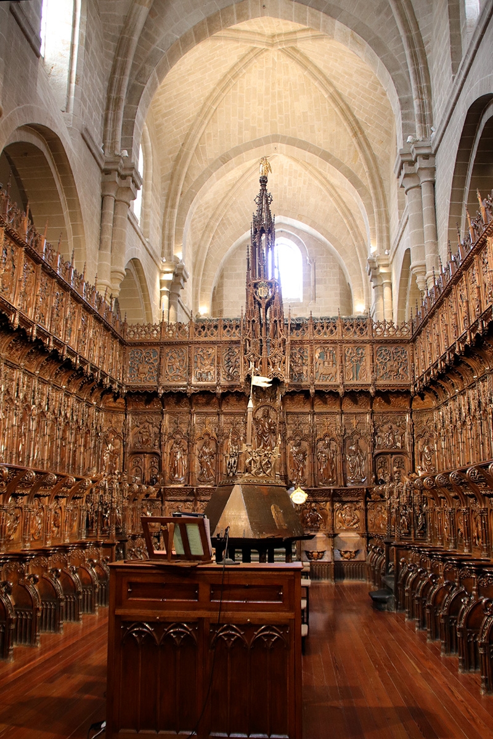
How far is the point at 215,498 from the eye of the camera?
645cm

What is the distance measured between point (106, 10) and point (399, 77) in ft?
27.4

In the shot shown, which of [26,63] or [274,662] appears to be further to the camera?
[26,63]

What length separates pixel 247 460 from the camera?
23.0 ft

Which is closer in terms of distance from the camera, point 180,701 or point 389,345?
point 180,701

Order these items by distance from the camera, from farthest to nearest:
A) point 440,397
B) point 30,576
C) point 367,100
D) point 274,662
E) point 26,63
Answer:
point 367,100 > point 440,397 > point 26,63 > point 30,576 > point 274,662

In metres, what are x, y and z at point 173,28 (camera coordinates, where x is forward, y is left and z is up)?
(18.30, 2.16, 10.12)

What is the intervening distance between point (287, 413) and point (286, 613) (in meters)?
12.2

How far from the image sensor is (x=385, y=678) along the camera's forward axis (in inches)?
239

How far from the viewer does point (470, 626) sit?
254 inches

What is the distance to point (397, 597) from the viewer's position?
10.2m

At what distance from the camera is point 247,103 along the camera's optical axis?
24.6m

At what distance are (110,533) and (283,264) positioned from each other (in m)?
22.6

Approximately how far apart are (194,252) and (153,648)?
2596 centimetres

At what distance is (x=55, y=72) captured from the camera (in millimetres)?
15023

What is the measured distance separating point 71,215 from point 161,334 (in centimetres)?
381

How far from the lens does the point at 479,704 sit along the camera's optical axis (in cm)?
528

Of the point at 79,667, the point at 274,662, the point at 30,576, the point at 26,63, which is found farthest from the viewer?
the point at 26,63

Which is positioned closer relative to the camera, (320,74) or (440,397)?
(440,397)

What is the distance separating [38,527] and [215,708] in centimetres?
742

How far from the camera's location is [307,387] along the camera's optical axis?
16.0 meters

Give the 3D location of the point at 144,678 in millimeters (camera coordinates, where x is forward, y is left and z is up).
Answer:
(4375, 722, -2192)

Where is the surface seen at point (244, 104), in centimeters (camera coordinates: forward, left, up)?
(2464, 6, 1058)
